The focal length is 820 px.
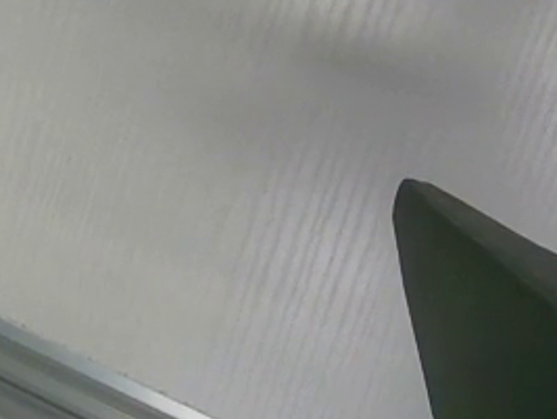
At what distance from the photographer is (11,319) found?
1.022 ft

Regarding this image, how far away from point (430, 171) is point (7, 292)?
0.541 ft

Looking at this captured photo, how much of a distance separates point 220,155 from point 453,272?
164 millimetres

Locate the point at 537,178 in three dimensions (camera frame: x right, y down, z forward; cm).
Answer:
(7.9, -1.1, 25.9)

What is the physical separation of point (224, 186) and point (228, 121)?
0.023 m

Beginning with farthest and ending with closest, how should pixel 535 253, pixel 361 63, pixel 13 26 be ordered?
pixel 13 26
pixel 361 63
pixel 535 253

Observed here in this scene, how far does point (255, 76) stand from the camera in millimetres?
269

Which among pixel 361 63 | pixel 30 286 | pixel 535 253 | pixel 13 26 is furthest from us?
pixel 30 286

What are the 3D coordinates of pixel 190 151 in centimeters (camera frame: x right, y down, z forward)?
(-3.0, -2.1, 28.0)

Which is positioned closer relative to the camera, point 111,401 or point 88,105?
point 88,105

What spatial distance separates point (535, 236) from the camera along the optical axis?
0.264 m

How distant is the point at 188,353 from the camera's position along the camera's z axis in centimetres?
30.0

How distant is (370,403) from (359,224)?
63 millimetres

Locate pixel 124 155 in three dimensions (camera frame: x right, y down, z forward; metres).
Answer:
(-0.055, -0.020, 0.285)

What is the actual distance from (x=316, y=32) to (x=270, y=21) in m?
0.016

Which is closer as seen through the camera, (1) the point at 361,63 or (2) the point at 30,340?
(1) the point at 361,63

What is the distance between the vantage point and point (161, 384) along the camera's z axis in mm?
305

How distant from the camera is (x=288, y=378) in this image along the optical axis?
295 mm

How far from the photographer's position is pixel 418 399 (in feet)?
0.944

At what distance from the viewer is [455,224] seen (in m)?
0.123

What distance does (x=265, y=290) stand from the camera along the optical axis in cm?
28.8

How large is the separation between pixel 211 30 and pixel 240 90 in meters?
0.023

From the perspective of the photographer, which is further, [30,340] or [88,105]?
[30,340]
